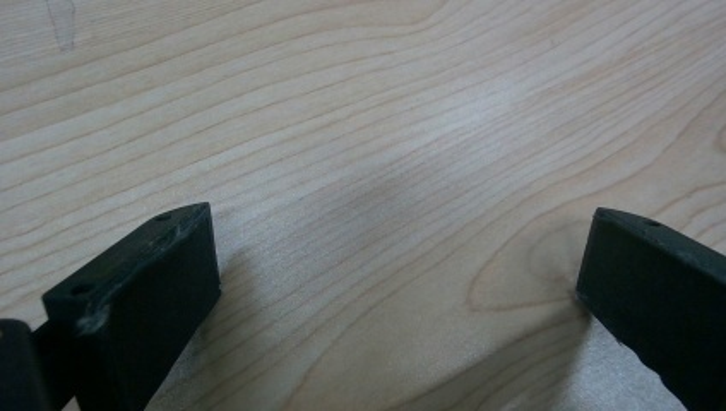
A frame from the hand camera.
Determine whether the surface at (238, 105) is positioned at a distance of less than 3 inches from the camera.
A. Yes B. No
B
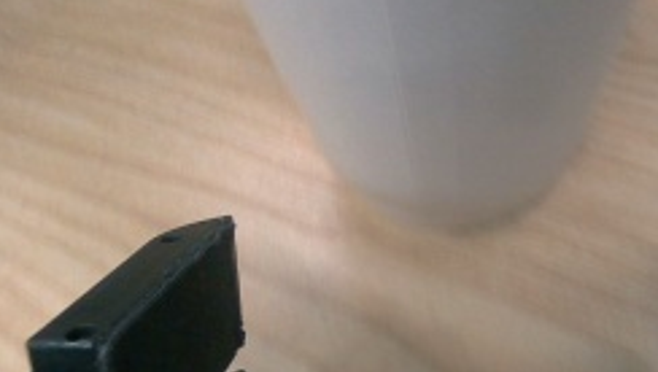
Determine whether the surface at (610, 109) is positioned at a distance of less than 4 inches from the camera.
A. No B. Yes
A
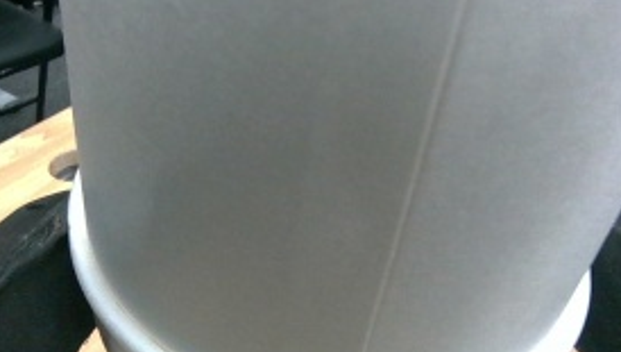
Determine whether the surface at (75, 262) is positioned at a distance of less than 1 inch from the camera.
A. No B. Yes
A
